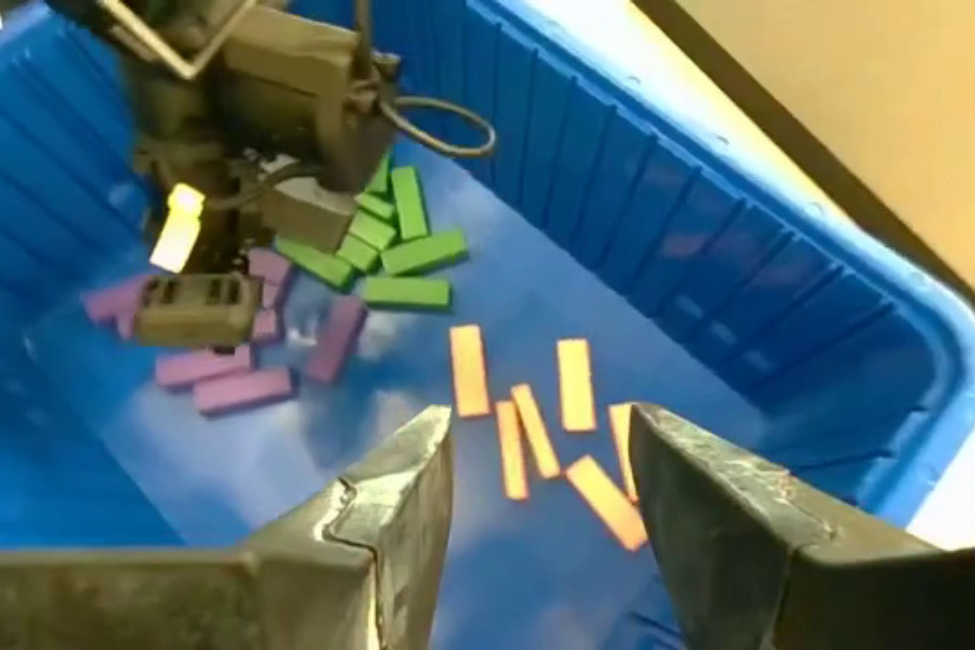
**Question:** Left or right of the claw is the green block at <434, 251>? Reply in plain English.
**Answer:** Left!

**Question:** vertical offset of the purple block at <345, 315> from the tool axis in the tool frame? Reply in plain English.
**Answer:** The gripper should go 11.2 cm down.

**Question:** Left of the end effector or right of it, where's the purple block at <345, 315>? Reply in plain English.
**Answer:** Left, I think.

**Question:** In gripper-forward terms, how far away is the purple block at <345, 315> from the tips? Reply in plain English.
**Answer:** Close to 38.5 cm.

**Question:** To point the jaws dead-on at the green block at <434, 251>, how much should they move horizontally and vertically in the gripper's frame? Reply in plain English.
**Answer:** Go 6.0 cm left and 6.3 cm down.

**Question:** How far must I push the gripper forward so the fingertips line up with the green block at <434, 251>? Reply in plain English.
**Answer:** 41.5 cm.

